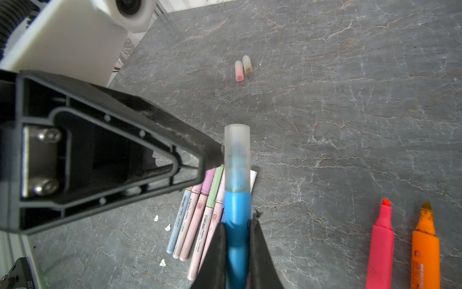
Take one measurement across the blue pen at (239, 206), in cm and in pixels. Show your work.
Real span ≈ 1.4 cm
Edges: (225, 206), (250, 206)
Span in pixels = 250 - 225 = 25 px
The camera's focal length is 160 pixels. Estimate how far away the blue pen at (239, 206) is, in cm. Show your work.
Depth = focal length · real span / span in pixels = 160 · 1.4 / 25 = 9.0 cm
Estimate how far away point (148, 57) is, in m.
0.510
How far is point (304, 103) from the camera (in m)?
0.242
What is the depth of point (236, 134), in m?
0.098
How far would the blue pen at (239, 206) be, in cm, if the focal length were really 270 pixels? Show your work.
Depth = focal length · real span / span in pixels = 270 · 1.4 / 25 = 15.1 cm
